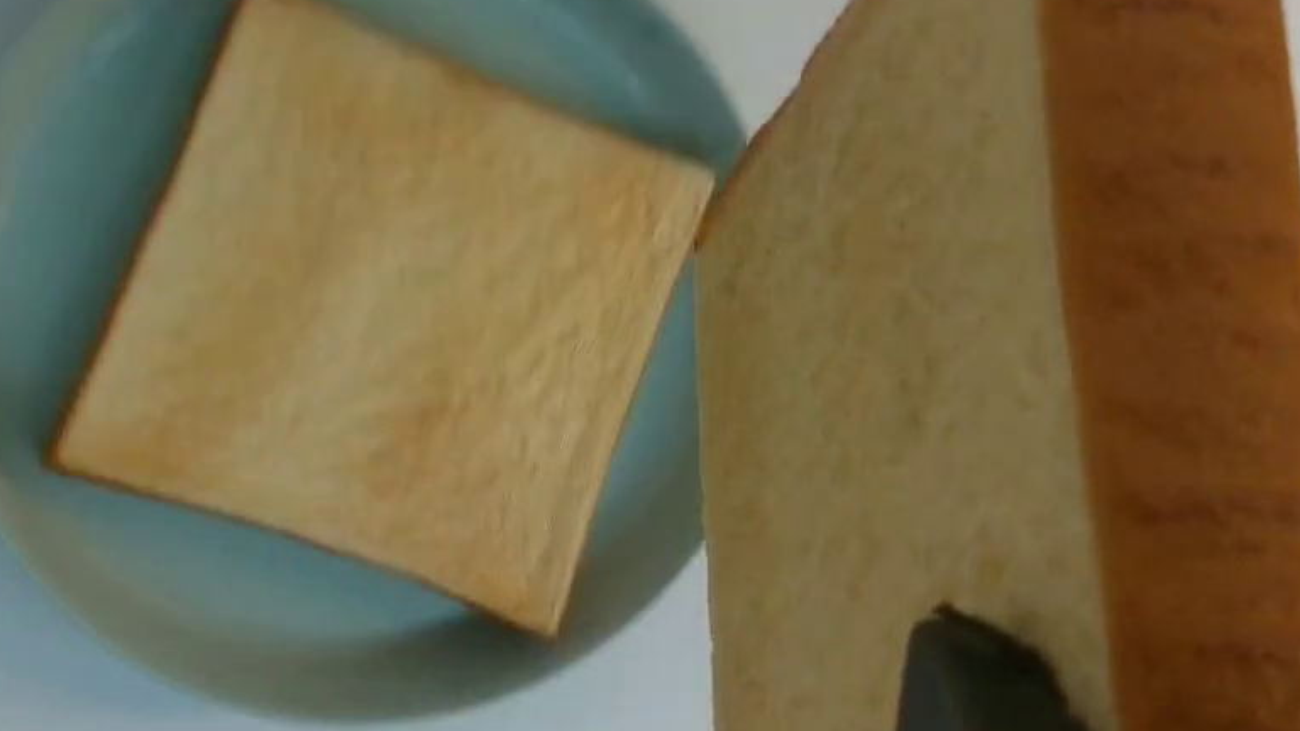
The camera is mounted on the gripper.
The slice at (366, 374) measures 10.4 centimeters across.
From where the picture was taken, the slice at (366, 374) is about 30.8 centimeters away.
